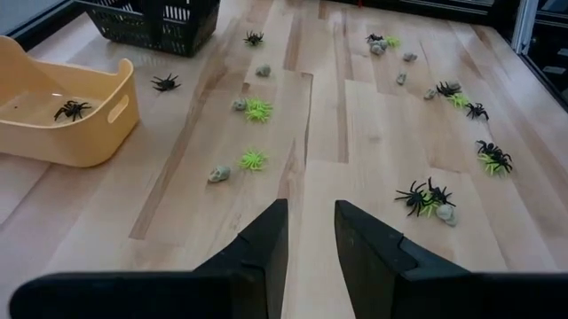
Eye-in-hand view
Q1. If you walked around to the far side and faced the camera, would the small black spider decoration at <72, 109> be on your right or left relative to the green spider at <253, 159>? Return JSON.
A1. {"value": "right"}

Q2. Which side of the green spider at <253, 159> would I tap, left or right as seen in the image, to move it closer to the small black spider decoration at <72, 109>? Return JSON.
A2. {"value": "right"}

Q3. Suppose the black basket at <172, 32> gets bumped leftward in the photo. Does that move it toward the centre? Return JSON.
A3. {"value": "no"}

Q4. Scrolling through this picture from its upper end, which of the small black spider decoration at <72, 109> or the green spider at <253, 159> do you come across first? Return JSON.
A4. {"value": "the small black spider decoration"}

